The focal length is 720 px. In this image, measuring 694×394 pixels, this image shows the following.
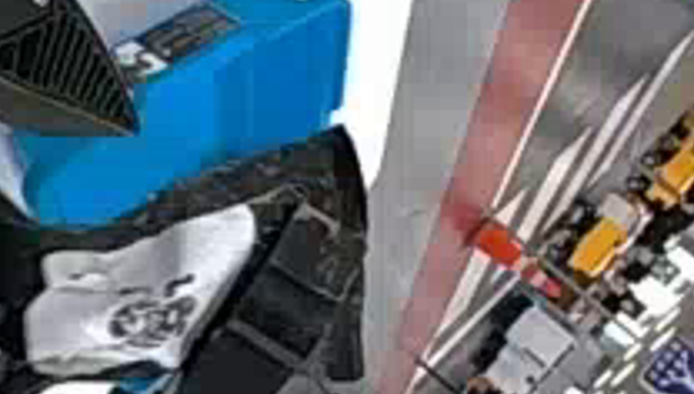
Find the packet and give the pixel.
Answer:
(145,298)

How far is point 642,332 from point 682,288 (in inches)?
41.24

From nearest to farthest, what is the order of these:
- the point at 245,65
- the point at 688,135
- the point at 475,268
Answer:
1. the point at 245,65
2. the point at 475,268
3. the point at 688,135

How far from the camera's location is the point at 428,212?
13.610 ft

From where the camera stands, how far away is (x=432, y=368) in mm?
7455

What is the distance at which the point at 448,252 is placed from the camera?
5.180m

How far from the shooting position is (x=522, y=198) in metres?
5.840

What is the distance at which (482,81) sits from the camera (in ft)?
11.121

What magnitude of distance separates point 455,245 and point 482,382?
159.47 inches

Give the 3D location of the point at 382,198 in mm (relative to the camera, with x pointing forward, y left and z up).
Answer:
(3385, -167, -14)

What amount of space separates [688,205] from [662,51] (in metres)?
4.345

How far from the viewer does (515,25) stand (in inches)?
127.69

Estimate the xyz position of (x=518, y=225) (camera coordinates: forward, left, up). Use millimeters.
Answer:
(6572, -1578, -268)

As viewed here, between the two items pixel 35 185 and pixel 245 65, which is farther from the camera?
pixel 245 65

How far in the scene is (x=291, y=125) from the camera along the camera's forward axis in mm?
581

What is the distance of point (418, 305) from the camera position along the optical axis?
5605 mm

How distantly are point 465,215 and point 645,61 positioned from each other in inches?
93.16

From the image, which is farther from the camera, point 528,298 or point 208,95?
point 528,298
